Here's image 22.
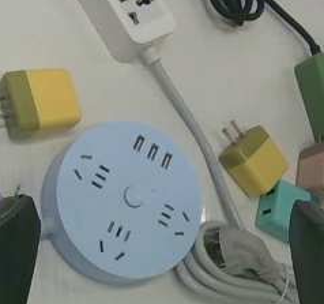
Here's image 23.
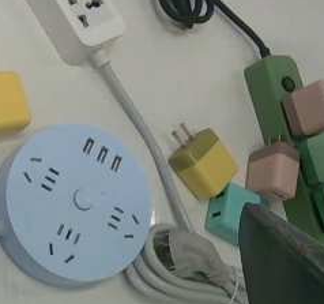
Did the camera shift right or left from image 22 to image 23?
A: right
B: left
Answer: A
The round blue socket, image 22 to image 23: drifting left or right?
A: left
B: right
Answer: A
